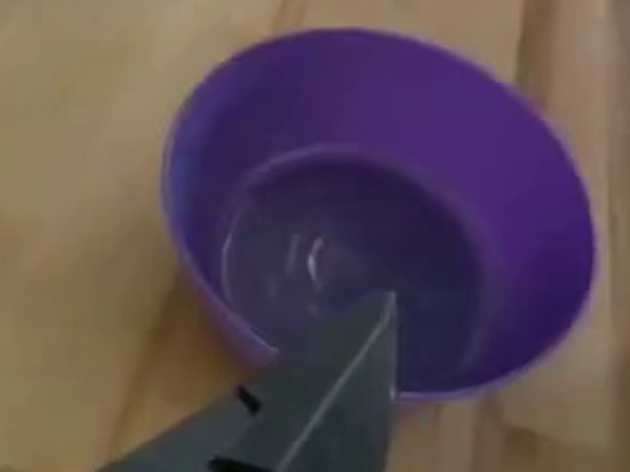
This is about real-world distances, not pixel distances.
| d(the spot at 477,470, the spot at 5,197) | 153 mm |
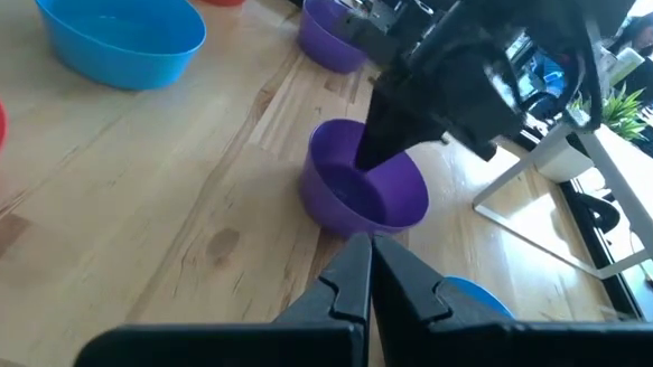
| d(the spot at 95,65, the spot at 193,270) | 171 mm |
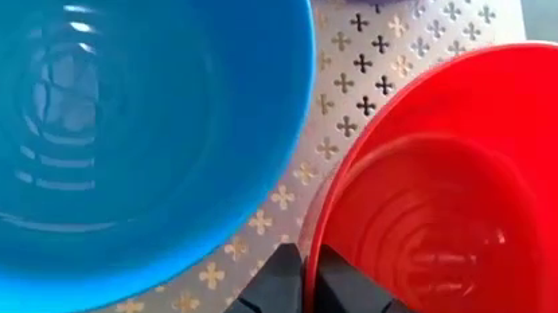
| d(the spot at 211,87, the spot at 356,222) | 61 mm |
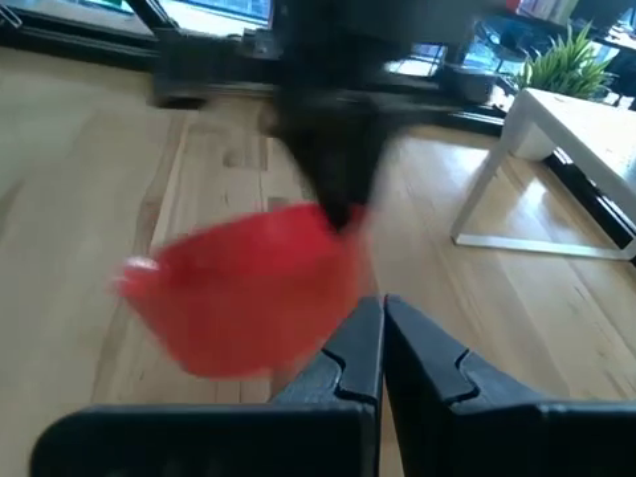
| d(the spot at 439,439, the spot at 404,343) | 20 mm |
